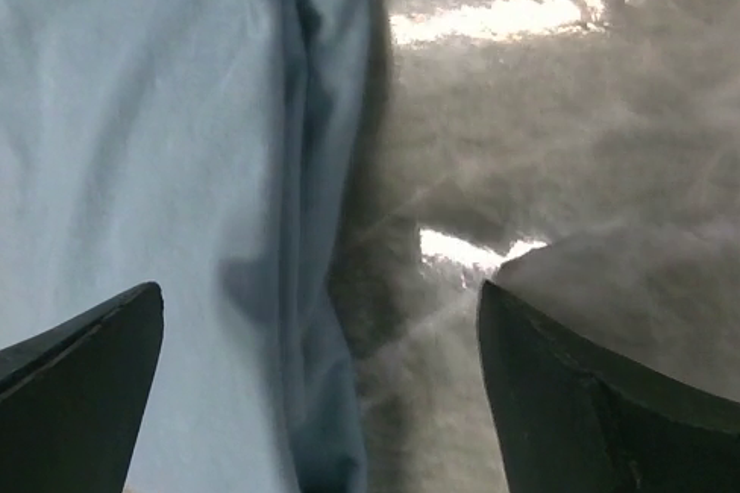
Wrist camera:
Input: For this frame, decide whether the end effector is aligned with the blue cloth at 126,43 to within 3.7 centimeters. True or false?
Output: false
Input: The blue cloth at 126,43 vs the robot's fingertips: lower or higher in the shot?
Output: higher
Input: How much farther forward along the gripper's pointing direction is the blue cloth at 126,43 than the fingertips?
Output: 0.073 meters
